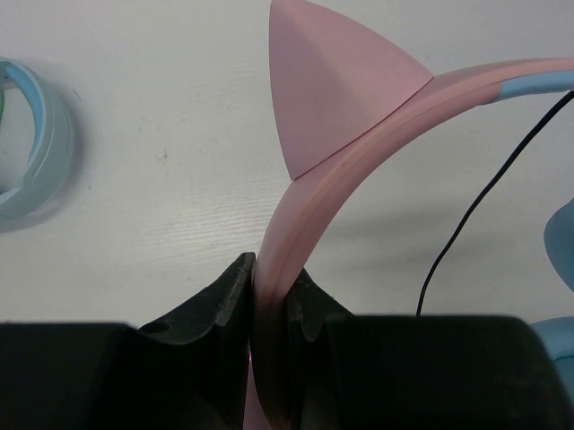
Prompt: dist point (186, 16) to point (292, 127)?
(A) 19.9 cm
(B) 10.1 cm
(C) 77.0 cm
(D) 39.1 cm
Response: (D)

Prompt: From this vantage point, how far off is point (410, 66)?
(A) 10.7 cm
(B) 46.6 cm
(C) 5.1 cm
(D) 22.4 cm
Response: (A)

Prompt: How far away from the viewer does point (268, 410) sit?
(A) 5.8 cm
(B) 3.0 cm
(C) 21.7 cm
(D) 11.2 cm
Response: (D)

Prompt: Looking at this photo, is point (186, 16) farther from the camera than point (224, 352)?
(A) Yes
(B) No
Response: (A)

